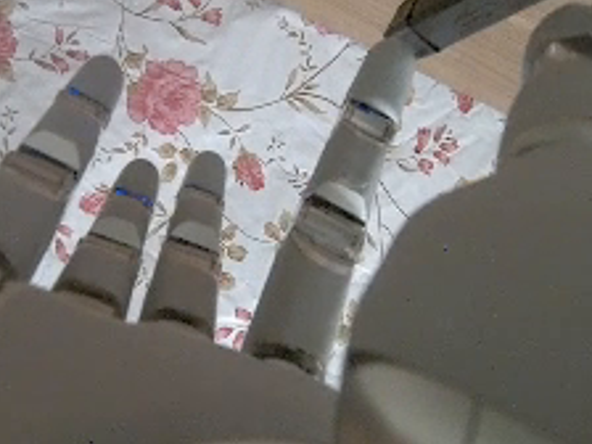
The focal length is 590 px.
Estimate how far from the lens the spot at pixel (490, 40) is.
Roughly 23.2 in.
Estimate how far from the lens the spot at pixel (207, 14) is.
Roughly 25.4 in.
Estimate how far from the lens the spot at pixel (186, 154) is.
Roughly 25.3 in.
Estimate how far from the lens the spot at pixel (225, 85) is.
Roughly 25.7 in.
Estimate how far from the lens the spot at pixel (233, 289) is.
Roughly 25.9 in.
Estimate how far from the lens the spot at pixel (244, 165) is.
Roughly 26.1 in.
